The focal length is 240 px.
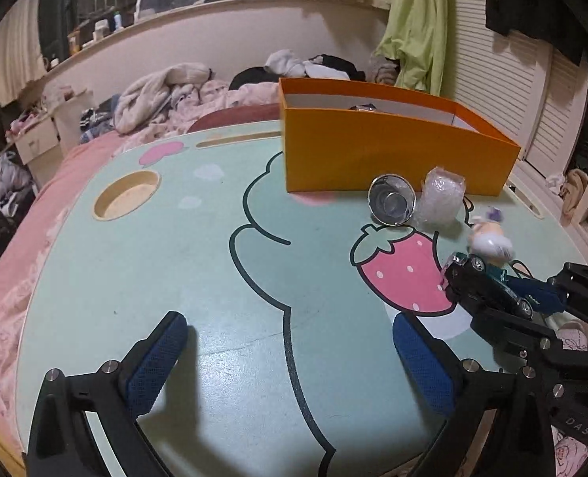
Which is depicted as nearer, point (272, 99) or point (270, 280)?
point (270, 280)

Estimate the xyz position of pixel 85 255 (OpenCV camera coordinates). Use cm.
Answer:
(-16.5, 1.2, 13.9)

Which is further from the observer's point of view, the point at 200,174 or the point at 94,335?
the point at 200,174

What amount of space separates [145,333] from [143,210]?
113mm

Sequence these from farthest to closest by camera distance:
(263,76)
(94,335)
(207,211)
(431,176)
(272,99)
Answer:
(263,76)
(272,99)
(207,211)
(431,176)
(94,335)

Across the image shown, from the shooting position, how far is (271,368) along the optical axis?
0.098 m

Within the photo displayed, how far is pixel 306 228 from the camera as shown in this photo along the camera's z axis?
6.26 inches

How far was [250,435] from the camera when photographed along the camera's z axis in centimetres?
7.5

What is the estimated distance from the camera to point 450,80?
29.31 inches

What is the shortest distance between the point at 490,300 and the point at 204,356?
0.482 feet

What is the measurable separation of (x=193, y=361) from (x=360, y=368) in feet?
0.256

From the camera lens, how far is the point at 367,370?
0.315ft

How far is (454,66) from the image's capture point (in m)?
0.687

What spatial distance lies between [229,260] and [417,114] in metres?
0.286

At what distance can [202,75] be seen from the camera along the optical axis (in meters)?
0.937

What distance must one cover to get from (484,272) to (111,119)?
58.60 inches

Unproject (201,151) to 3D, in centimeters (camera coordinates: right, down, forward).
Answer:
(-10.0, -9.5, 24.0)

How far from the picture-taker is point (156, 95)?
34.00 inches

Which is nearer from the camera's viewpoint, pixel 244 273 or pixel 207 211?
pixel 244 273

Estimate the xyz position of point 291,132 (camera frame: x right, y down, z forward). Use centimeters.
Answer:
(-0.2, -7.0, 15.0)

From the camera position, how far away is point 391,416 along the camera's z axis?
0.260ft

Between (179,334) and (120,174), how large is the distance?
221 millimetres

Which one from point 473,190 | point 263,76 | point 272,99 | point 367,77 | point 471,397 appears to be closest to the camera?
point 471,397
